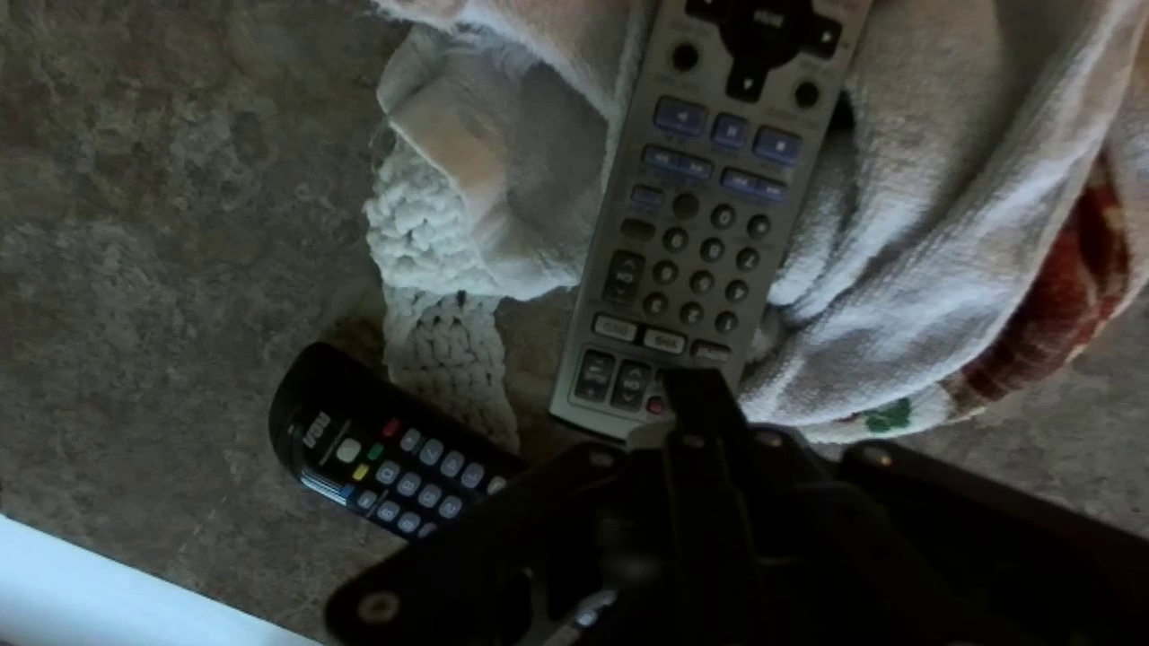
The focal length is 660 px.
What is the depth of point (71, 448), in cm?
26.2
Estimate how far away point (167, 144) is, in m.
0.220
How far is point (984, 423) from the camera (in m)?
0.260
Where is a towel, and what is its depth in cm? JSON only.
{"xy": [934, 225], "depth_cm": 17.4}
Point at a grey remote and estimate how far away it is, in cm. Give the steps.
Location: (705, 206)
Edges: (607, 186), (790, 231)
Span in the image = √((790 − 607)² + (231 − 186)²) = 188 px
Physical span ≈ 4.9 cm
Distance from the camera = focal length × physical span / span in the image = 660 × 4.9 / 188 = 17.2 cm
